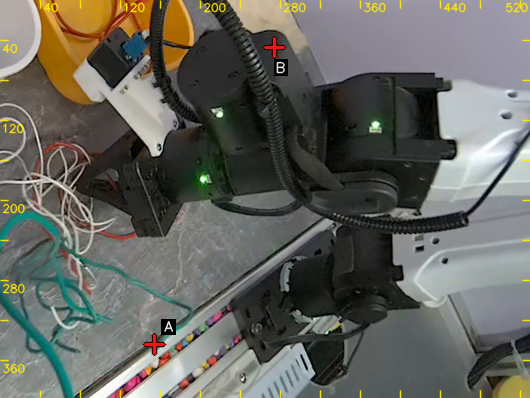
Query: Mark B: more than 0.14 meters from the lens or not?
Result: Yep
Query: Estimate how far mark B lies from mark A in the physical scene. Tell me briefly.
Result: A string stretched from mark A to mark B would measure 0.292 meters.
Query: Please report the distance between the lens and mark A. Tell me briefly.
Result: Mark A is at a depth of 0.500 meters.
